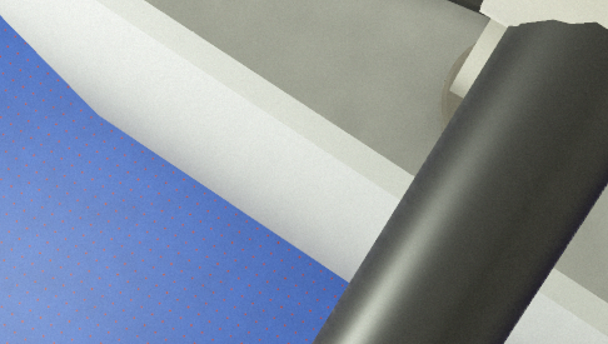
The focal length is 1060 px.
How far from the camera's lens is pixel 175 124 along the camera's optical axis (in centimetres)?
123.6

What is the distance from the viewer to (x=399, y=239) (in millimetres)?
511

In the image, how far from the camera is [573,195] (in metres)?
0.489

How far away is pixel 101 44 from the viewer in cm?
98.9

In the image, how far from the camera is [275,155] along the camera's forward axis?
946 mm

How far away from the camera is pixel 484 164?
49.0cm

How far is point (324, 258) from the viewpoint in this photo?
1.703 metres

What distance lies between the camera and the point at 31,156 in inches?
75.50

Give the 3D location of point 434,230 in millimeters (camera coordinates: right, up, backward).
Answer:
(62, -28, -498)

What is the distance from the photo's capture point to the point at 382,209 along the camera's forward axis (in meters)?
0.846

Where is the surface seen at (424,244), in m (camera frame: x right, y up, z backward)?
(0.057, -0.034, -0.500)
